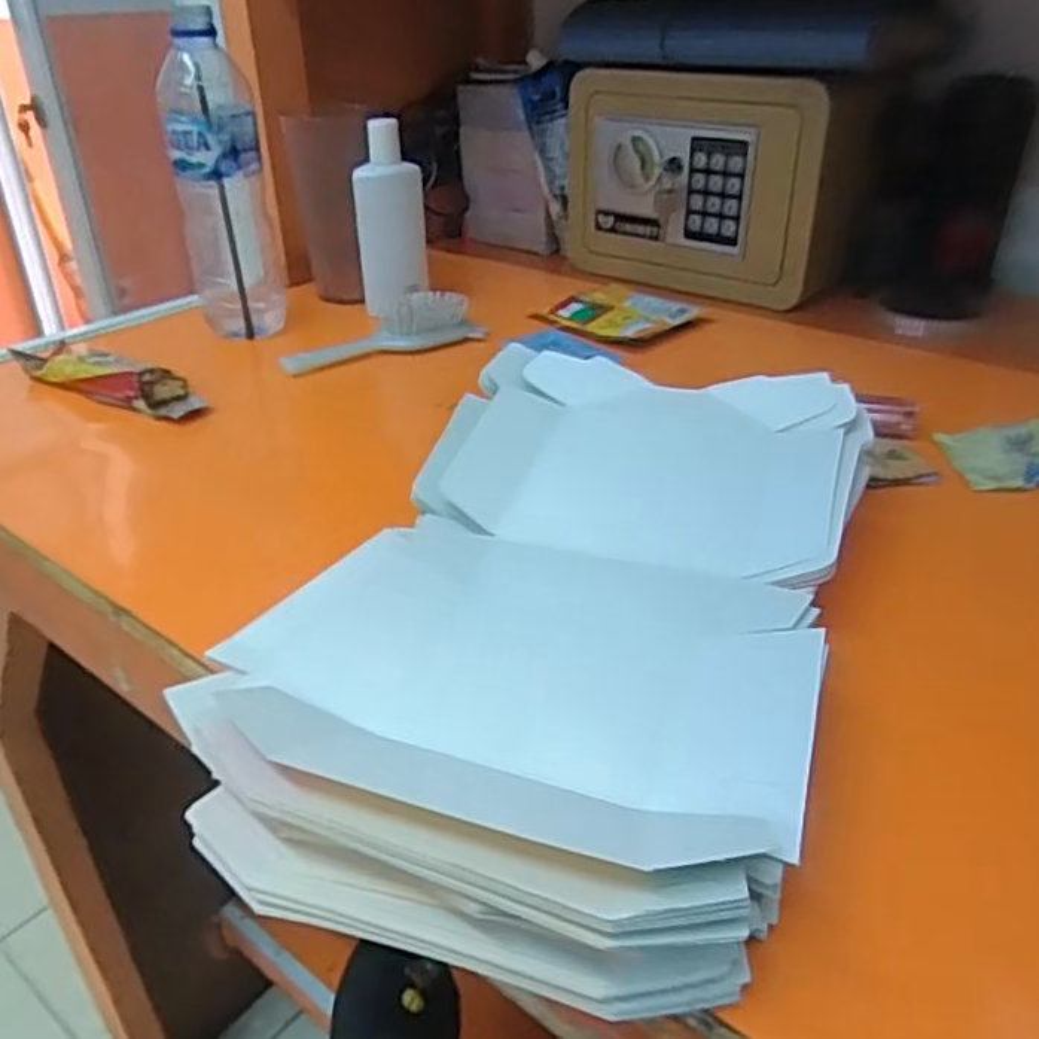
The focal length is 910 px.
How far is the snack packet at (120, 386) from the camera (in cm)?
63.0
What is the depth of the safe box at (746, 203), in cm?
79.0
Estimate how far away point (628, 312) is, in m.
0.717
